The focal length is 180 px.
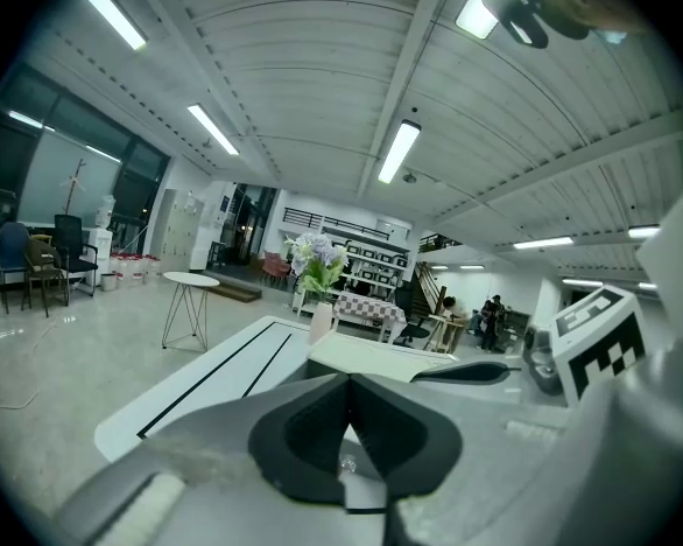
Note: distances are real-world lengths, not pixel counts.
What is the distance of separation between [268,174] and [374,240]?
2.411 metres

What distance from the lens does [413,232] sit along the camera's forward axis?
135.65 inches

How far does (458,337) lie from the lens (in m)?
2.612

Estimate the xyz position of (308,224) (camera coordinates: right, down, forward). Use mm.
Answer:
(-757, -1112, 3927)

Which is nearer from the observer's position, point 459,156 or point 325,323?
point 325,323

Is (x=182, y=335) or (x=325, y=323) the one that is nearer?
(x=325, y=323)

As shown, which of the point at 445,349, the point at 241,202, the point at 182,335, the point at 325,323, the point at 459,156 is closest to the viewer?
the point at 325,323

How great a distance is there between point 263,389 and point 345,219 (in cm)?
396.5

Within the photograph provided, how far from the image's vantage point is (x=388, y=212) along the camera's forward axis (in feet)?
11.047

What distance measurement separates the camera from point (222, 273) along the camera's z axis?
367.8 centimetres

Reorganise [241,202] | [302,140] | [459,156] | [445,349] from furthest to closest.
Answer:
1. [241,202]
2. [445,349]
3. [302,140]
4. [459,156]

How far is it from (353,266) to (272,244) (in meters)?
2.008

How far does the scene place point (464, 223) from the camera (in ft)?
9.876

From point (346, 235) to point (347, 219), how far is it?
0.926m

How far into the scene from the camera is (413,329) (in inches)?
90.47

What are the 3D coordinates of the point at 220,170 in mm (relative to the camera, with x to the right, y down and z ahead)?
(-2648, -2285, 3161)

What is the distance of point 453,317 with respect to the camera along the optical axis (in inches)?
102.11

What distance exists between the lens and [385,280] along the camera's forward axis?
10.797 ft

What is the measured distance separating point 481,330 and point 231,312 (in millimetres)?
5438

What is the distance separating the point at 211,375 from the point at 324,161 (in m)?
3.090

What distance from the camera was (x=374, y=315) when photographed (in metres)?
1.990

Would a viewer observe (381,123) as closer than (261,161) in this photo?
Yes

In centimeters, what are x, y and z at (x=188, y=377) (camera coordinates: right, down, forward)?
(-24.3, 16.2, 19.8)
